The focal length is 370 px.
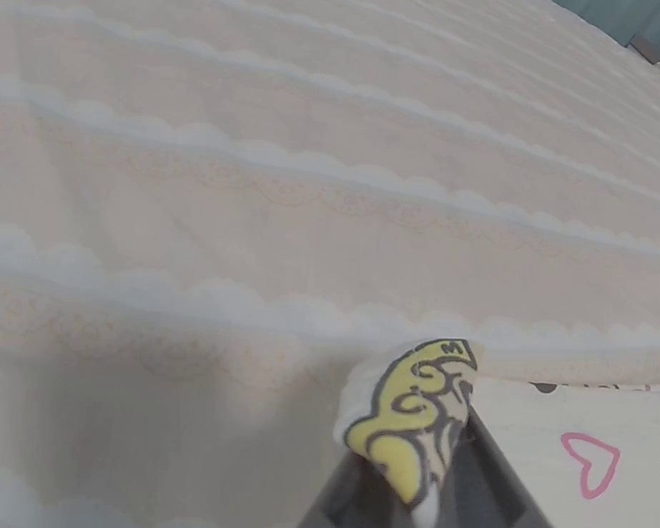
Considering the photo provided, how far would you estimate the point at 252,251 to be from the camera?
147mm

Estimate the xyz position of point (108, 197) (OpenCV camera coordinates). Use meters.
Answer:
(-0.090, -0.023, 0.142)

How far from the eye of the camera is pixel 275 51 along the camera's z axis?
0.724 feet

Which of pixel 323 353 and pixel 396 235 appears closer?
pixel 323 353

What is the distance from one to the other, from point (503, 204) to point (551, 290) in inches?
2.30

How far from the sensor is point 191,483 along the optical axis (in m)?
0.103

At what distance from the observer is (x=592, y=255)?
0.199m

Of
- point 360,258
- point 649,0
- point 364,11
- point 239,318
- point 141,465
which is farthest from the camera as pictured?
point 649,0

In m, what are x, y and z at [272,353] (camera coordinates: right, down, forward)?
(-0.020, 0.030, 0.129)

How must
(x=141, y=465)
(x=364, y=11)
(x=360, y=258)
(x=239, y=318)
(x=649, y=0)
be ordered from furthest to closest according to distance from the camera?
(x=649, y=0) > (x=364, y=11) > (x=360, y=258) > (x=239, y=318) > (x=141, y=465)

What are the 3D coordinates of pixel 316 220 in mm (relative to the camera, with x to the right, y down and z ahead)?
(-6, -19, 162)

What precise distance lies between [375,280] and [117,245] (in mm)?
99

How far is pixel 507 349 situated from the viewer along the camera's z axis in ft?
0.489

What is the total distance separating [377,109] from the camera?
21.5 centimetres

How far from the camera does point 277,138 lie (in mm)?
181

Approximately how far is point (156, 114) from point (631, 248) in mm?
318

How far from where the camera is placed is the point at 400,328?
0.475ft

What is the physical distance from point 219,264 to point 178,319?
0.025m

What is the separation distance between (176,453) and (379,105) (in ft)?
0.671

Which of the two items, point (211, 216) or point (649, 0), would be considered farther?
point (649, 0)

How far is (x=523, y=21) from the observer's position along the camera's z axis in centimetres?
47.5

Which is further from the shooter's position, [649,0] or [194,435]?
[649,0]

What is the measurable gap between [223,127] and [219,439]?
135 millimetres
